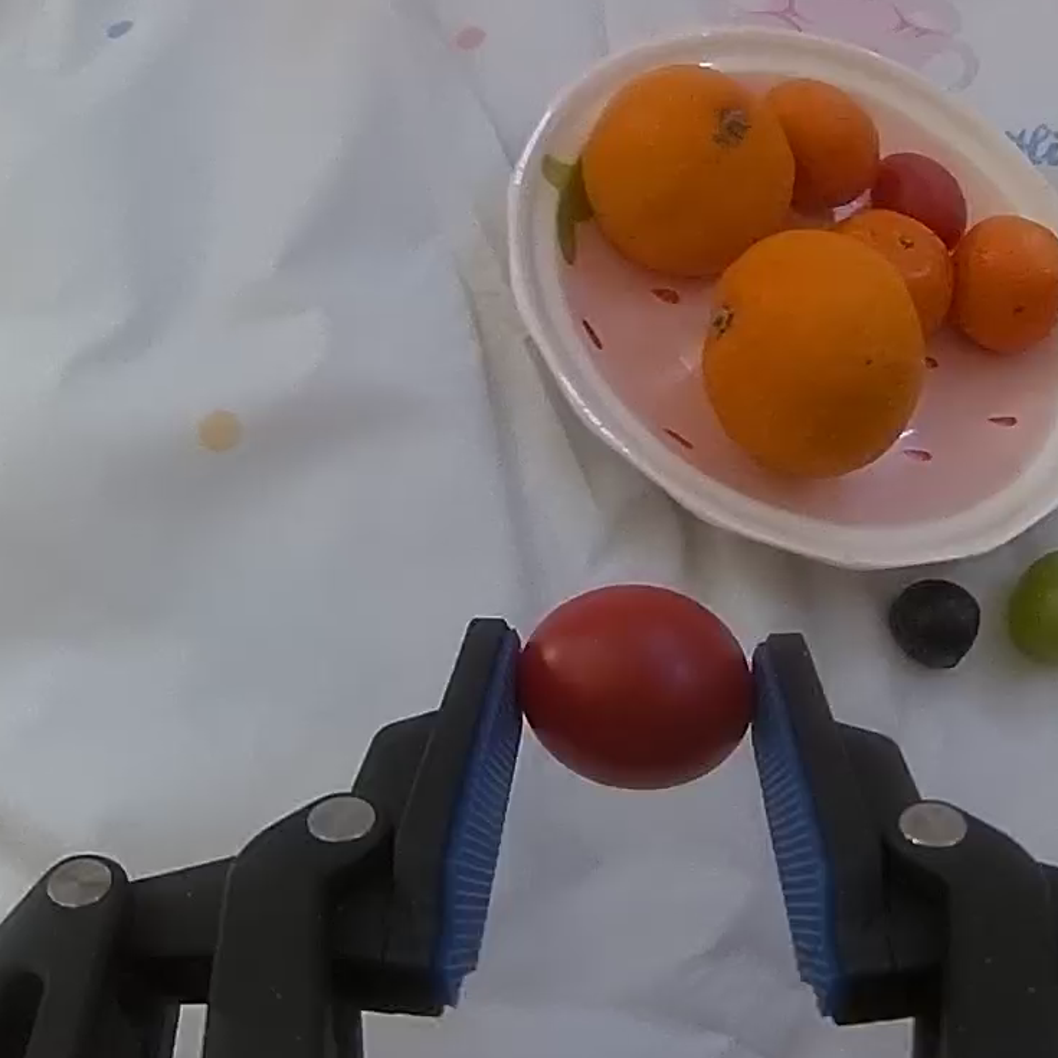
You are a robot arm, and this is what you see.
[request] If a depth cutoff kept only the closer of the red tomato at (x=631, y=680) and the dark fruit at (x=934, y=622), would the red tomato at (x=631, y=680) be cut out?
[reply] no
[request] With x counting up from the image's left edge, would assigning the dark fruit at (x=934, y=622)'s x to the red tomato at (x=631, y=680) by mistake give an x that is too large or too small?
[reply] too large
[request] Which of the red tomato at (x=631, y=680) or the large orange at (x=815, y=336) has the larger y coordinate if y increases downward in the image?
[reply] the red tomato
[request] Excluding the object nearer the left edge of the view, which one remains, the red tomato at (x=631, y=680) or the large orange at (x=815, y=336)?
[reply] the large orange
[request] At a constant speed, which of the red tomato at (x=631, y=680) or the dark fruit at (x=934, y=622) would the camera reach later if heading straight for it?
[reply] the dark fruit
